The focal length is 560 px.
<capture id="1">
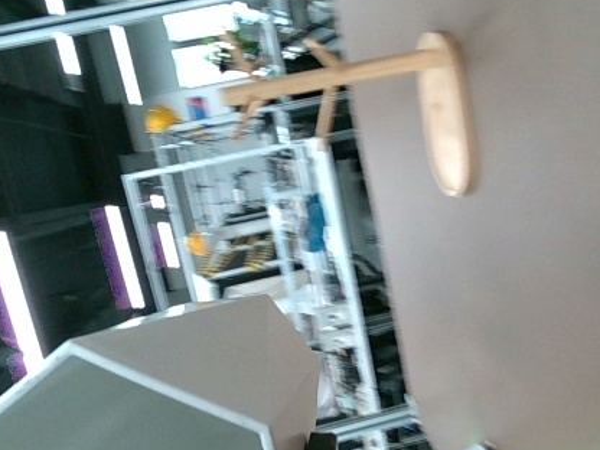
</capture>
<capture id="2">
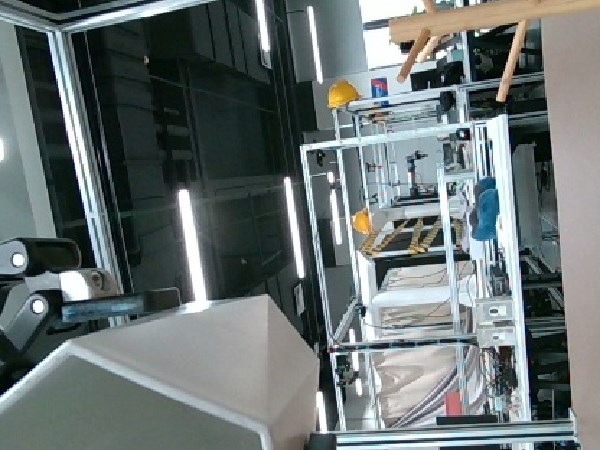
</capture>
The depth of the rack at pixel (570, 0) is 555 mm.
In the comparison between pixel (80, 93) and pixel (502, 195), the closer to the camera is pixel (80, 93).
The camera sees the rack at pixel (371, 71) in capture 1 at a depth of 716 mm.
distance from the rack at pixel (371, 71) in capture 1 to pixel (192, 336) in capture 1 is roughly 612 mm
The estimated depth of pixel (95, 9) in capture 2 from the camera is 1384 mm.
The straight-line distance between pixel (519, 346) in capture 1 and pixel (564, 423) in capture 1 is 109 mm.
